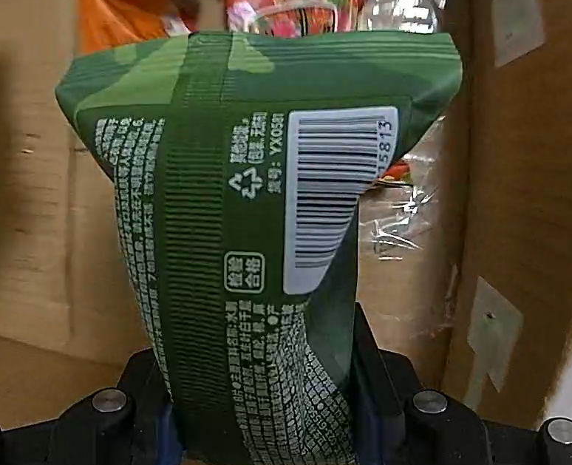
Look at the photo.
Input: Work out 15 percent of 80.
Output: It is 12.
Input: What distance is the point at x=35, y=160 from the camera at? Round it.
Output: Around 21 cm.
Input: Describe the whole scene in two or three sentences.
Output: A green plastic package covered in small pale print is held upright in front of the camera, with dark gripper parts at the bottom edge. Behind it is the brown interior of what looks like a cardboard box. A few other colourful or clear plastic packages lie near the top.
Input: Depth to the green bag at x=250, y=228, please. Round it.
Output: About 6 cm.
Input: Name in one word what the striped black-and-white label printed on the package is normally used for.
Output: Scanning
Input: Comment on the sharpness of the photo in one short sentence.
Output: The image is somewhat soft, and the fine printed text is hard to read.
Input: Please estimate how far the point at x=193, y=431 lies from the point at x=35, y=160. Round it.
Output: Straight line: 18 cm.
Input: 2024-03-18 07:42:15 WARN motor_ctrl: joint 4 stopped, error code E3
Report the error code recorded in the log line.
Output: The recorded error code is E3.
